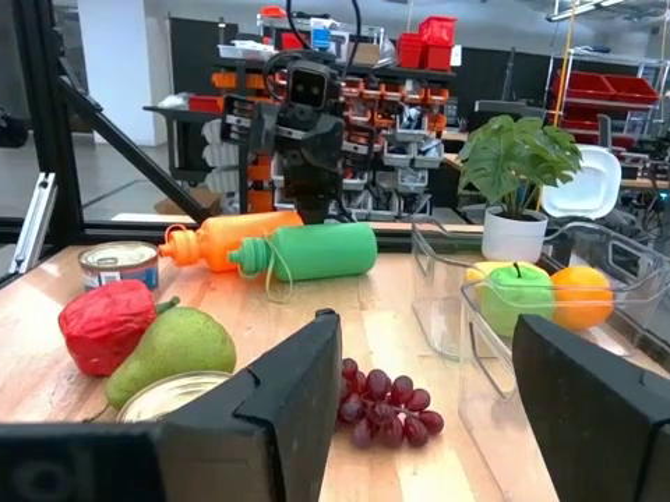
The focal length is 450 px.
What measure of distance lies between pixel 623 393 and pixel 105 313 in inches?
15.96

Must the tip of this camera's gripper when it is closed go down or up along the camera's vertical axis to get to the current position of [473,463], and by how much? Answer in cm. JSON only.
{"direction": "down", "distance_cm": 13.4}

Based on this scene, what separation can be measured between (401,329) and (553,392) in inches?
16.80

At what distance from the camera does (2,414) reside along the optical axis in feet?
1.203

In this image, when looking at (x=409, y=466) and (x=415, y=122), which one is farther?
(x=415, y=122)

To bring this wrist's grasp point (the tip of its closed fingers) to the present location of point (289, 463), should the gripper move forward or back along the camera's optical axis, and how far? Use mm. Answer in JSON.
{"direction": "back", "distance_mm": 40}

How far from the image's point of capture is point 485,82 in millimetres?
3583

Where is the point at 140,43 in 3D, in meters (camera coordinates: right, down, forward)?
(-1.888, -2.034, 4.644)

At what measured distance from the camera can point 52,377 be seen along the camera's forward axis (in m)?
0.411

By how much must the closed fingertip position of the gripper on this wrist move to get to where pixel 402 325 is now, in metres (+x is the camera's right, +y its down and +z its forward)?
(0.056, 0.066, 0.401)

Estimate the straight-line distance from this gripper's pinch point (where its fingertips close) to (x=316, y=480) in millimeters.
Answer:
42

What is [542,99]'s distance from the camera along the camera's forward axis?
359.4 cm

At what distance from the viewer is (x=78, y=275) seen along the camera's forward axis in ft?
2.018

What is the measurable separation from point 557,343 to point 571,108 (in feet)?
12.941

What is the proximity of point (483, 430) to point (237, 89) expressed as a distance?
2523 millimetres

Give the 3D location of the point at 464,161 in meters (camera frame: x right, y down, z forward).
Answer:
(0.191, -0.133, 0.650)

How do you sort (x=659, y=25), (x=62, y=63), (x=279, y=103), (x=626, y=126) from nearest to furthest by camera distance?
(x=279, y=103) < (x=62, y=63) < (x=626, y=126) < (x=659, y=25)

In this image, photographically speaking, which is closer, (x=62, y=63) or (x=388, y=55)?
(x=62, y=63)

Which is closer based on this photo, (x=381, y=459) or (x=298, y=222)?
(x=381, y=459)

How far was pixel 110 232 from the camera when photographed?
0.731m

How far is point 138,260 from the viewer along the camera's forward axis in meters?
0.565

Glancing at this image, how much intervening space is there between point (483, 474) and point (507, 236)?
427 millimetres

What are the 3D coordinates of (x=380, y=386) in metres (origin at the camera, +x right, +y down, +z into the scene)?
(0.036, 0.104, 0.343)

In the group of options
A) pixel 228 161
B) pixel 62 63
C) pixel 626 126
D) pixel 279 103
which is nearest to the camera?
pixel 279 103

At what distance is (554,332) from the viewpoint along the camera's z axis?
0.088m

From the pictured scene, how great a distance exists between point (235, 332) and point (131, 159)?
0.337 meters

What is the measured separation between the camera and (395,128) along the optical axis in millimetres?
2213
